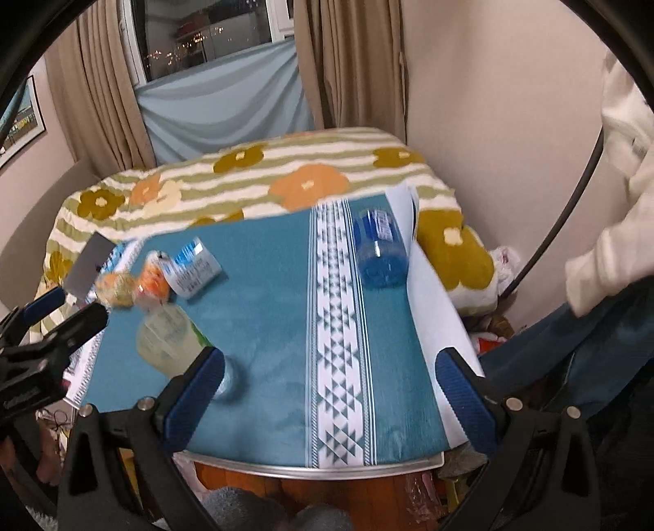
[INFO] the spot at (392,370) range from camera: 250 mm
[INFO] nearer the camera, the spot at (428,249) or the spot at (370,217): The spot at (370,217)
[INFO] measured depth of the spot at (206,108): 1154 mm
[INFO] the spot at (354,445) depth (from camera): 203 mm
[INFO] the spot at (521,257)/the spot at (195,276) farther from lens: The spot at (521,257)
